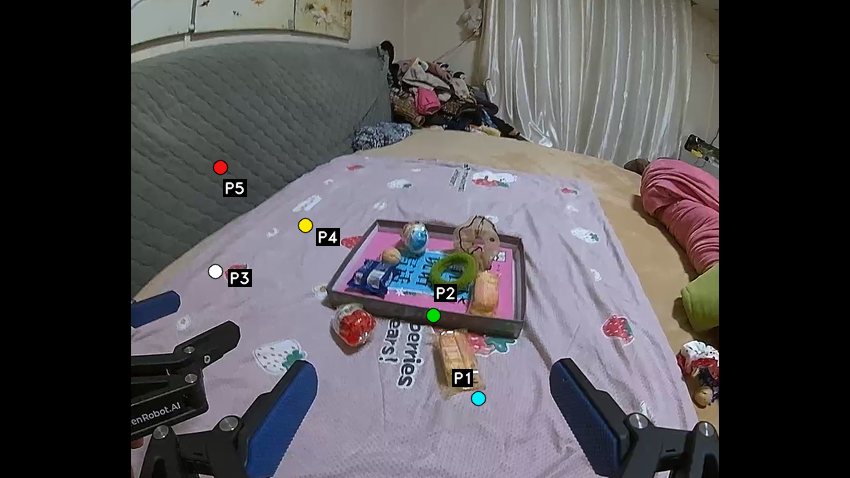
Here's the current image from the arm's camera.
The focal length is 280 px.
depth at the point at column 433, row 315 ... 15.4 inches.
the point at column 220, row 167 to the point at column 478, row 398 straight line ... 34.4 inches.
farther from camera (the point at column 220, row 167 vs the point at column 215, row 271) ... The point at column 220, row 167.
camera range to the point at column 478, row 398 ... 11.1 inches.
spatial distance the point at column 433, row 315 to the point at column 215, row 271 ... 18.4 inches.
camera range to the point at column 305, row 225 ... 25.1 inches.
